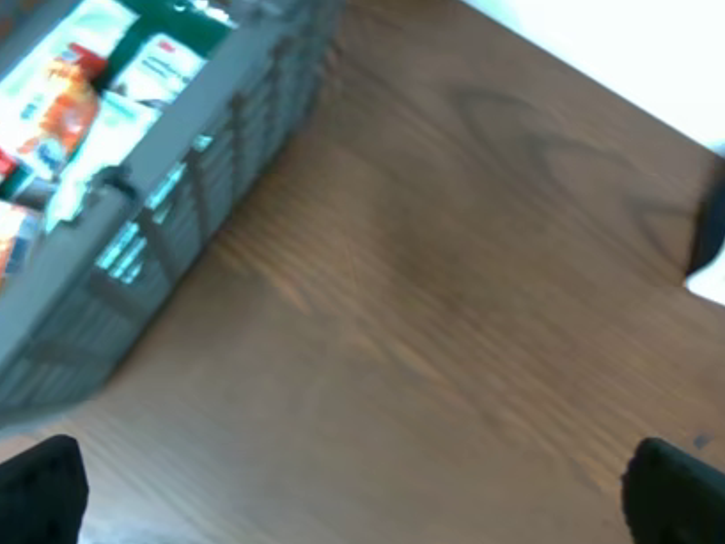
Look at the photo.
**camera to pixel (215, 353) distance pls
(in centimetres)**
Around 45.1 cm.

**Looking at this photo, what's the depth of pixel (32, 167), in centimetres?**
Around 40.6 cm.

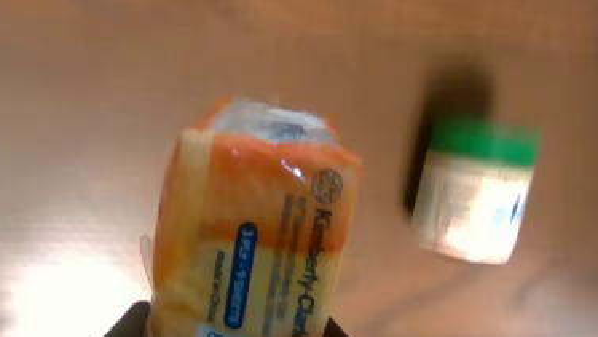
**camera to pixel (96, 189) distance pls
(in centimetres)**
Around 31.5 cm.

**Looking at this photo, what's the depth of pixel (185, 221), in centimetres?**
Around 6.8 cm.

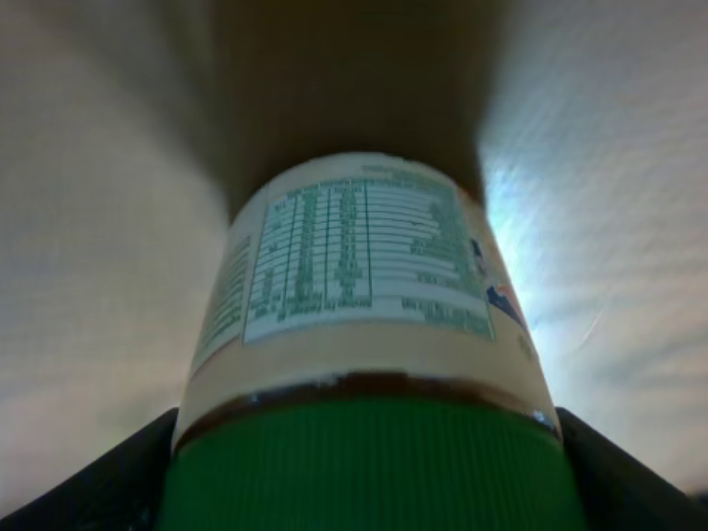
**camera to pixel (158, 356) distance pls
(in centimetres)**
Around 16.4 cm.

**Looking at this photo, what's the depth of pixel (509, 446), in centimetres?**
Around 6.0 cm.

